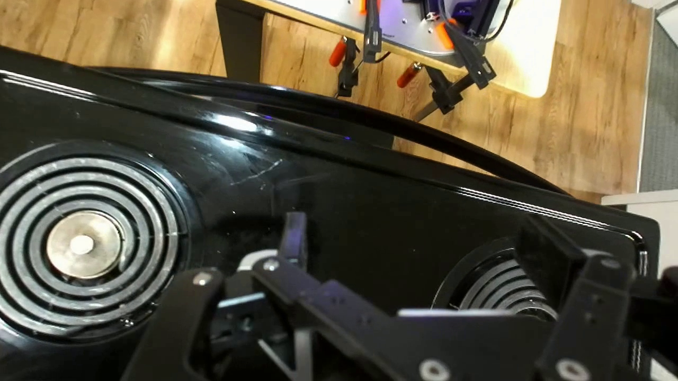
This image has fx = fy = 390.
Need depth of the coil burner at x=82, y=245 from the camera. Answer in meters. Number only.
0.321
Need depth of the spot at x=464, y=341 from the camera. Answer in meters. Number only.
0.088
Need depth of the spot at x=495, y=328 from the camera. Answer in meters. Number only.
0.093
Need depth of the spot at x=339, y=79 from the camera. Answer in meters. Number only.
0.600
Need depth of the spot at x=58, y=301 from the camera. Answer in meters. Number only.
0.327
